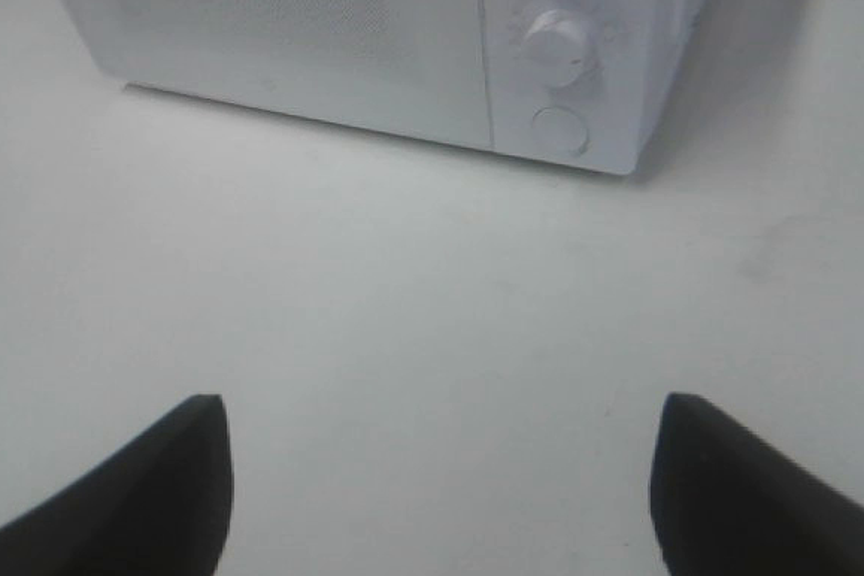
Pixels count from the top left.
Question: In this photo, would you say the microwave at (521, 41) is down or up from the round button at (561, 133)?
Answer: Up

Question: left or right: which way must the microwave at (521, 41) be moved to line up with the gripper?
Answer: Left

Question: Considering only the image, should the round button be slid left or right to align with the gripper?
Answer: Left

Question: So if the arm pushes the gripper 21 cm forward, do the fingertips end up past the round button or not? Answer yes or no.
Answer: No

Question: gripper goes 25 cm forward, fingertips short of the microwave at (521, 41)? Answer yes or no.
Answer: Yes

